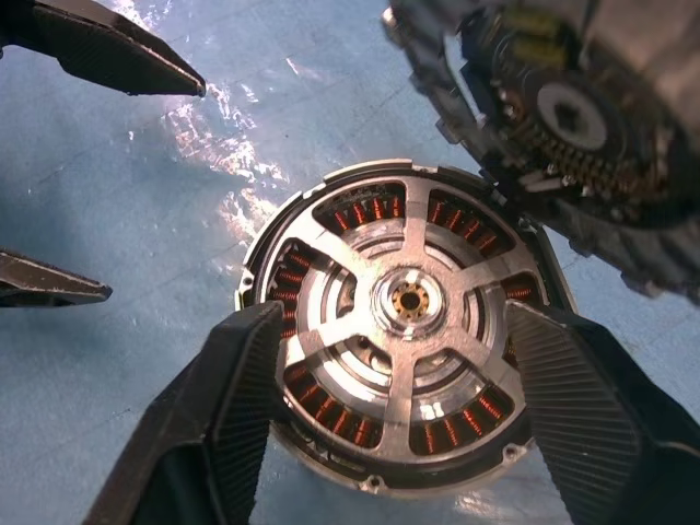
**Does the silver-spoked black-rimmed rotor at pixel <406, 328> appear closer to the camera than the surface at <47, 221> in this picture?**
yes

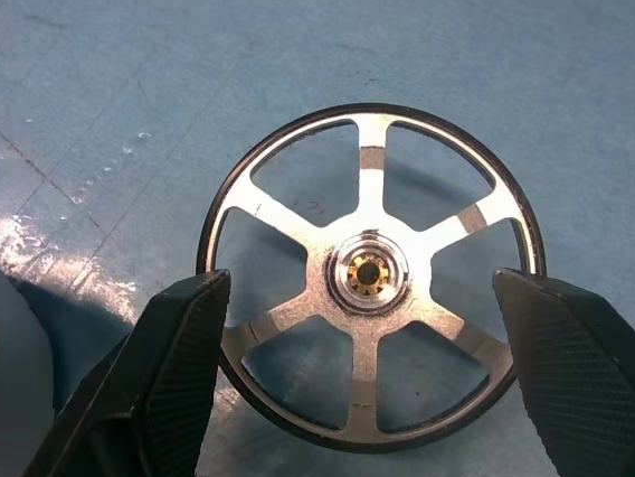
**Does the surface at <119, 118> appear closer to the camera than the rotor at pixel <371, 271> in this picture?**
no

